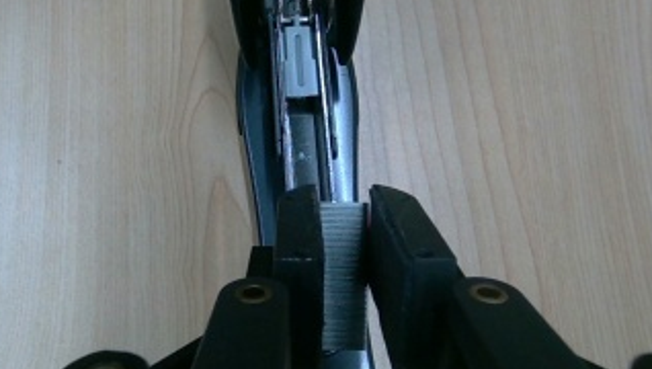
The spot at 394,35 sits 220 mm from the camera.
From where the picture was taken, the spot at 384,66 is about 216 mm away.
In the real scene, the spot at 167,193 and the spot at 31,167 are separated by 62 mm, point to point.
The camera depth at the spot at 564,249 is 202 mm.
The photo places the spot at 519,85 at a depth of 219 mm.
